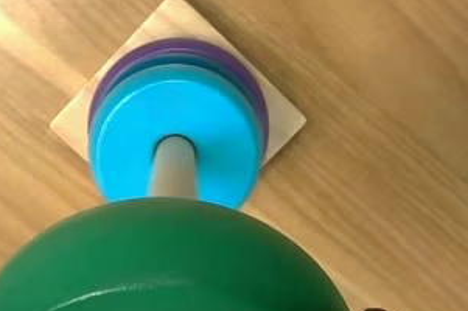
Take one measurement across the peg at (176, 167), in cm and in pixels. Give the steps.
Physical span ≈ 1.3 cm
Edge pixels: (153, 167), (196, 167)
Apparent span = 196 - 153 = 43 px
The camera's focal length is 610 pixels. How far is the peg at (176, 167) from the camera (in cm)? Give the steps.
Distance from the camera = focal length · physical span / apparent span = 610 · 1.3 / 43 = 18.4 cm
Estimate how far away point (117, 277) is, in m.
0.074
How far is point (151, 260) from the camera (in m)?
0.075
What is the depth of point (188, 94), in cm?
21.1
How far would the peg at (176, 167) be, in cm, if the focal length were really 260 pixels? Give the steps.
Distance from the camera = focal length · physical span / apparent span = 260 · 1.3 / 43 = 7.9 cm
